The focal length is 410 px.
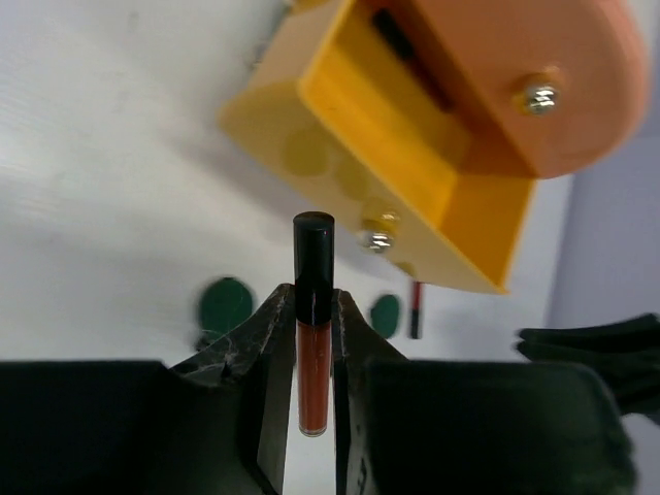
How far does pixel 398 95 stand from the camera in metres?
0.310

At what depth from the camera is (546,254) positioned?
75.7cm

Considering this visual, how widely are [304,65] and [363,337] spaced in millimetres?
126

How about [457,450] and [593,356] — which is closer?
[457,450]

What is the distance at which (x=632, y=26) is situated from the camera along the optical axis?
18.2cm

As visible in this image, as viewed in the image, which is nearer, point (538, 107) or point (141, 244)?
point (538, 107)

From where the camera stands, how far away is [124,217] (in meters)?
0.284

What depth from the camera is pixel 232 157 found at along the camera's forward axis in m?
0.333

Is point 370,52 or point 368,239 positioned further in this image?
point 370,52

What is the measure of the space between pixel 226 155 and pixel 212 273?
0.097 meters

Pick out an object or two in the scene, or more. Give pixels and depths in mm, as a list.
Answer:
- held stick (314, 242): 125 mm

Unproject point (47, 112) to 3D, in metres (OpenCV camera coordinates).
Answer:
(-0.176, -0.086, 0.250)

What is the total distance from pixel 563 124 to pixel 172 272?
28.8 centimetres

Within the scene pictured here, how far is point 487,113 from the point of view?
1.147 feet

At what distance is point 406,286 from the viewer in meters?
0.495

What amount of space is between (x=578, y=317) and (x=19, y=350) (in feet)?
2.805

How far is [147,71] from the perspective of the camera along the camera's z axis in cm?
28.5

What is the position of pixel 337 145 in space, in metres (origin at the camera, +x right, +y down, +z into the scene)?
(0.004, -0.048, 0.186)
